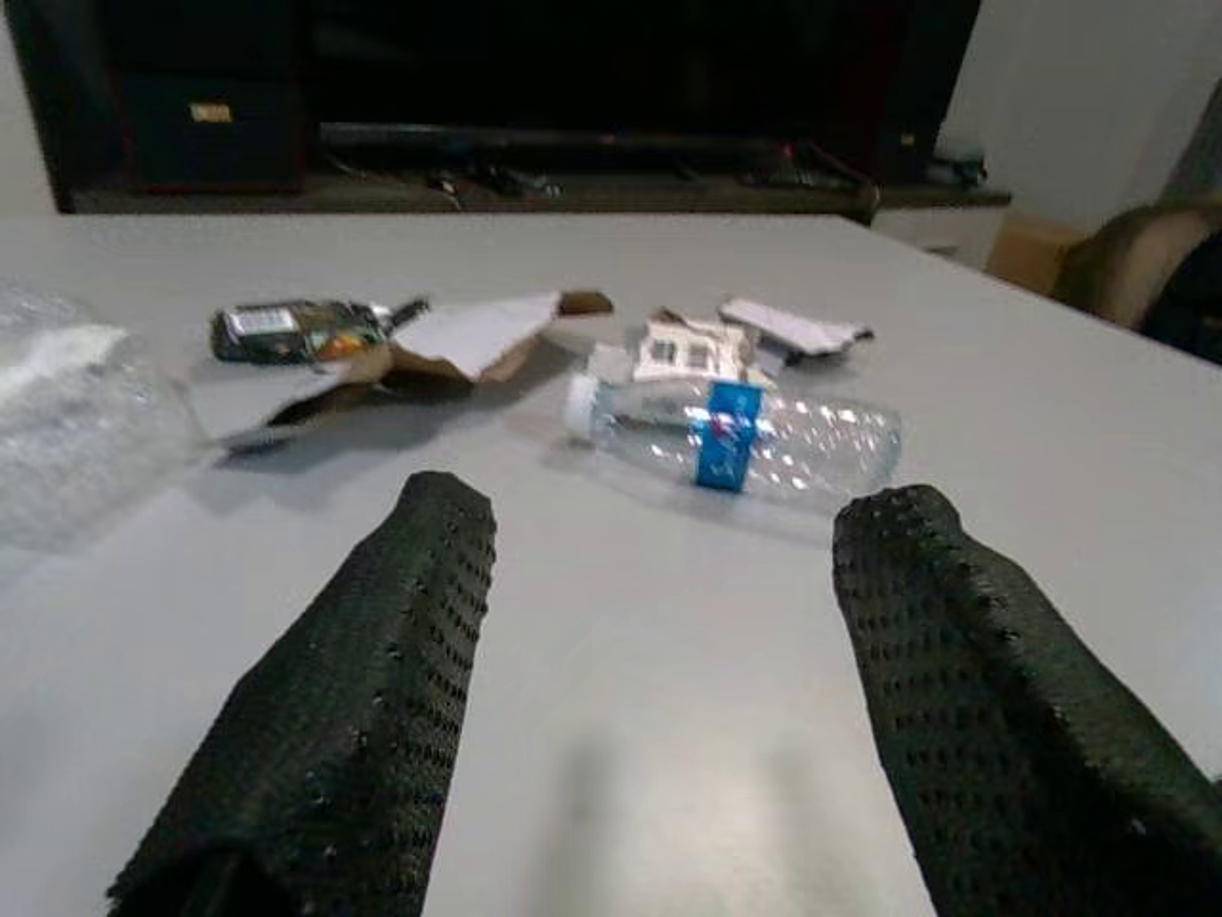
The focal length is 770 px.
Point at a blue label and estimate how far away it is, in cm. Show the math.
Pixel: (736, 428)
Edge pixels: (713, 487), (738, 383)
Span in pixels = √((738 - 713)² + (487 - 383)²) = 107 px
True span ≈ 4.9 cm
Depth = focal length × true span / span in pixels = 770 × 4.9 / 107 = 35.3 cm
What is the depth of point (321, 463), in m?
0.35
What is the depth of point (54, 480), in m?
0.31
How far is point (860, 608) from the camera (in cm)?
9.7
